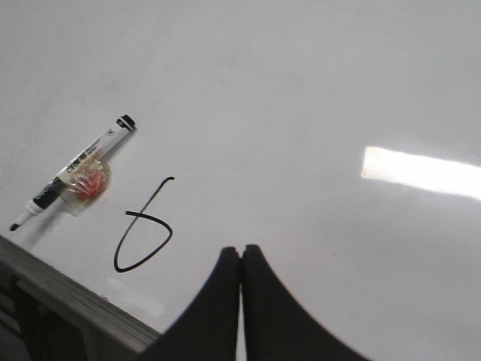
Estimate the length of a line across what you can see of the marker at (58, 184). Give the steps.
Actual span ≈ 14.1 cm
Edges: (10, 228), (131, 119)
Apparent span = √((131 − 10)² + (228 − 119)²) = 163 px
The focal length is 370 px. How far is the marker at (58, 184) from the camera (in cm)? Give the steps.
Depth = focal length × actual span ÷ apparent span = 370 × 14.1 ÷ 163 = 32.0 cm
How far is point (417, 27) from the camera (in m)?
0.29
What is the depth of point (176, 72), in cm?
36.6
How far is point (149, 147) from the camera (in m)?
0.34
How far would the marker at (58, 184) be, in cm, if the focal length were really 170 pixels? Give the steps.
Depth = focal length × actual span ÷ apparent span = 170 × 14.1 ÷ 163 = 14.7 cm
